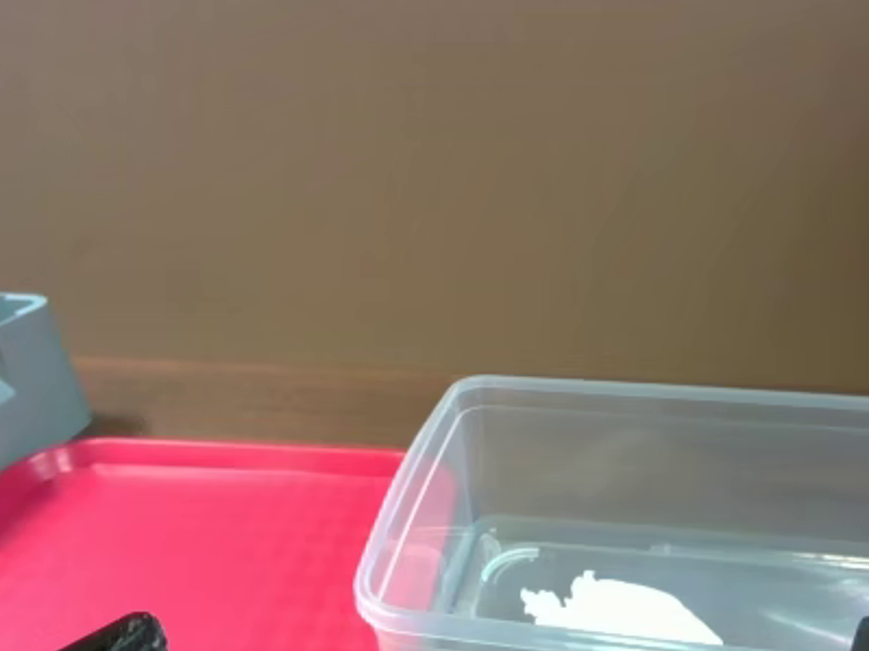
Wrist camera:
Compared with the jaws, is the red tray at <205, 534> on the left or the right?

left

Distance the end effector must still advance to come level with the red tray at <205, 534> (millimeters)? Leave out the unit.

271

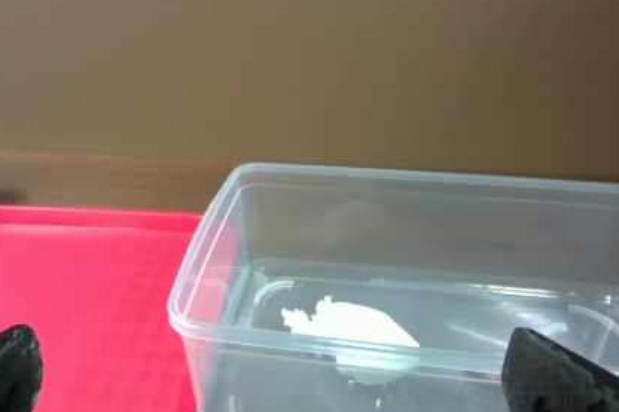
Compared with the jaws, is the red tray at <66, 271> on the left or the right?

left

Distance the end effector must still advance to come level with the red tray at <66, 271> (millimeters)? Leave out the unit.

271

